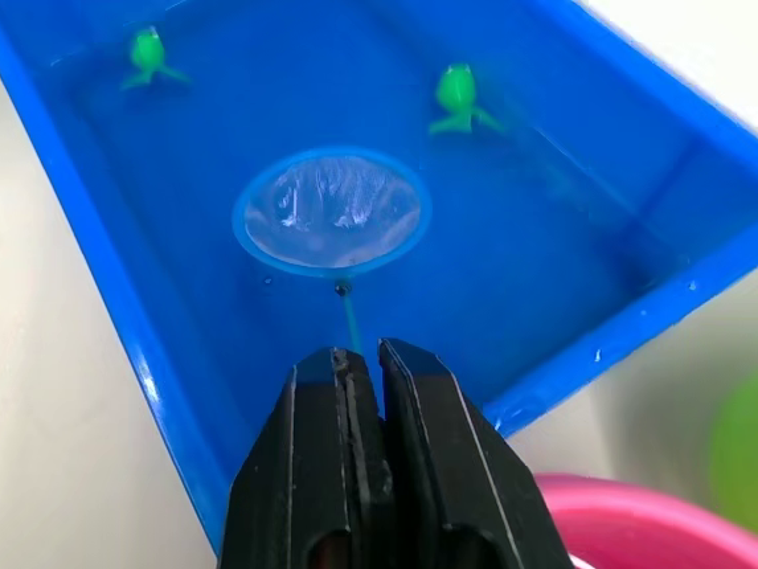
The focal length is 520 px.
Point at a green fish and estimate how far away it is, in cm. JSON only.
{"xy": [457, 86], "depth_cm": 22.5}
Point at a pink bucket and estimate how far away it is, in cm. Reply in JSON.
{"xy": [668, 559], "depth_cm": 12.1}
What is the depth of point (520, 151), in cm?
22.2
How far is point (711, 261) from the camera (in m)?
0.14
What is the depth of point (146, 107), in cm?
26.4
